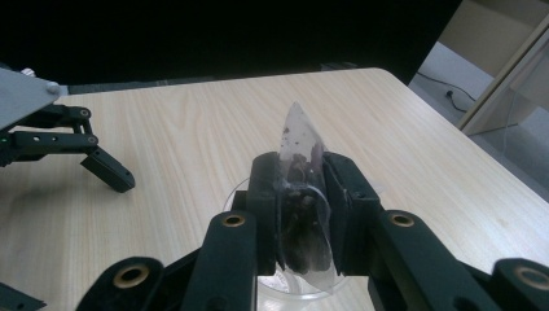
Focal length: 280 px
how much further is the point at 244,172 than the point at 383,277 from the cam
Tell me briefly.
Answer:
Roughly 20.3 centimeters farther from the camera.
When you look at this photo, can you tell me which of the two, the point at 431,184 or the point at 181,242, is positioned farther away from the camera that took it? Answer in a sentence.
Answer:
The point at 431,184 lies farther out.
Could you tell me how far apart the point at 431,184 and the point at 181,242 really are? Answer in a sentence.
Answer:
It's about 25.9 centimeters.
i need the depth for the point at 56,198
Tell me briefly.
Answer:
23.2 centimeters or so.
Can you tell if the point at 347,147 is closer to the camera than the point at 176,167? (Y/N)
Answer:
N
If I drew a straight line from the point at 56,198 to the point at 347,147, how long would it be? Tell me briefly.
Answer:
Roughly 28.4 centimeters in a straight line.
